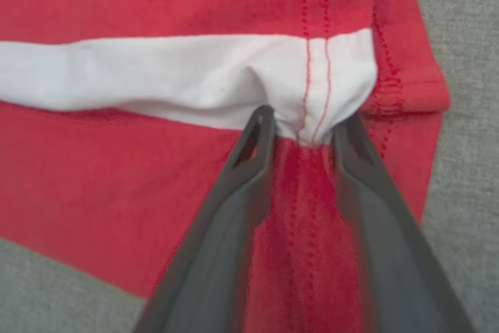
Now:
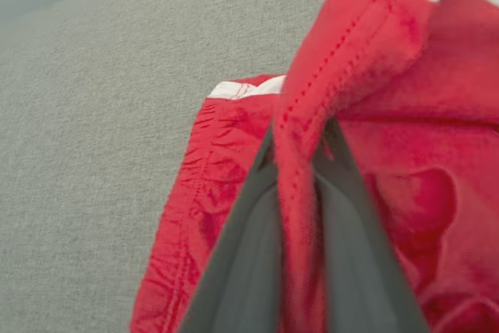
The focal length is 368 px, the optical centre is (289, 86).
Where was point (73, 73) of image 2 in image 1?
out of view
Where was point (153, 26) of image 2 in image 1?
out of view
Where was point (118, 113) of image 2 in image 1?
out of view
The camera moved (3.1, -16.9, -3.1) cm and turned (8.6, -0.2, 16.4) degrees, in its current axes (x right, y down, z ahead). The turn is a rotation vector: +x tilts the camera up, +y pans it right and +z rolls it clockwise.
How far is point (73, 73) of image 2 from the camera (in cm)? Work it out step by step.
In image 1: out of view, so can't triangulate
Depth by eye ≈ 30.9 cm
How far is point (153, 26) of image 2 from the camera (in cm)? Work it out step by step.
In image 1: out of view, so can't triangulate
Depth by eye ≈ 30.2 cm
